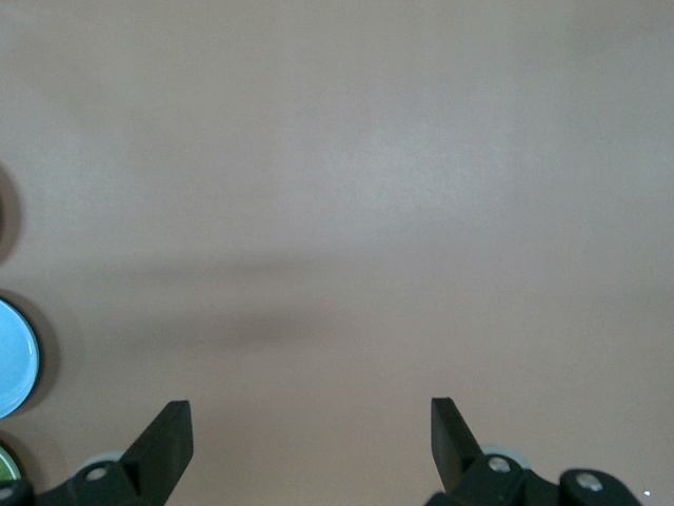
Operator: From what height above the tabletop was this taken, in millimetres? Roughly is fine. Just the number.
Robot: 591
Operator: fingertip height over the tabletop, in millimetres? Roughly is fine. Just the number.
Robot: 434
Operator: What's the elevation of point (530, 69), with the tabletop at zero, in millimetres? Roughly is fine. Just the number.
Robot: 0
